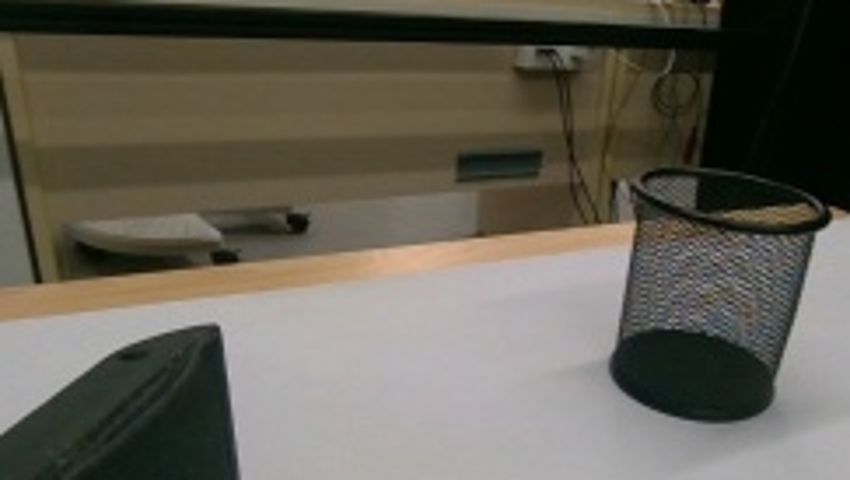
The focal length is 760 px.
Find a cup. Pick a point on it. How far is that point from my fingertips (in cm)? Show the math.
Where the fingertips would meet: pixel (580, 355), depth ≈ 11.4 cm
Cup: pixel (729, 225), depth ≈ 31.4 cm
Ahead = object depth - fingertip depth = 31.4 - 11.4 = 20.0 cm
Right of the fingertips ≈ 7.9 cm
Down from the fingertips ≈ -4.0 cm
Total distance = √(ahead² + right² + down²) = √(20.0² + 7.9² + (-4.0)²) = 21.9 cm
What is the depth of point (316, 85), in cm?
141.8
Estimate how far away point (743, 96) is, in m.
1.551
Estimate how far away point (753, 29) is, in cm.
152.7
